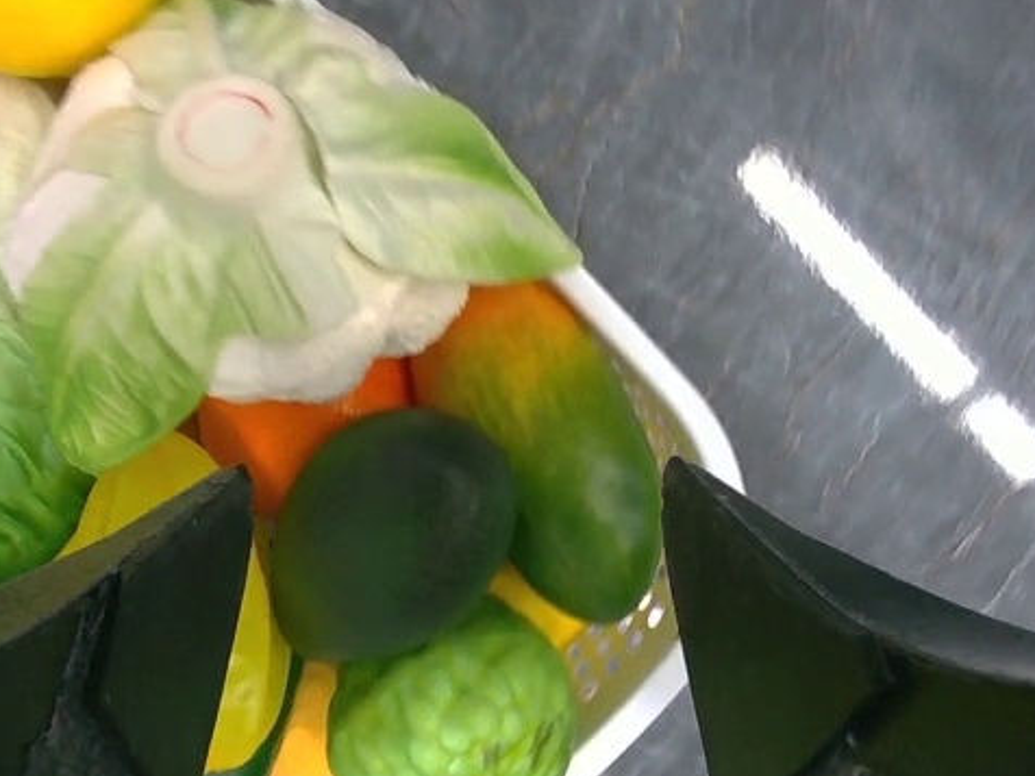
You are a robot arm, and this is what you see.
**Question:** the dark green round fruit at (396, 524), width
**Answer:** about 2.5 in

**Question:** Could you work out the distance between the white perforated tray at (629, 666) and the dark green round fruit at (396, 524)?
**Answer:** about 4.7 in

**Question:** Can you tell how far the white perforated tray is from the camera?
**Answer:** about 11.0 in

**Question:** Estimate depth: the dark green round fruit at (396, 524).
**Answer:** about 8.0 in

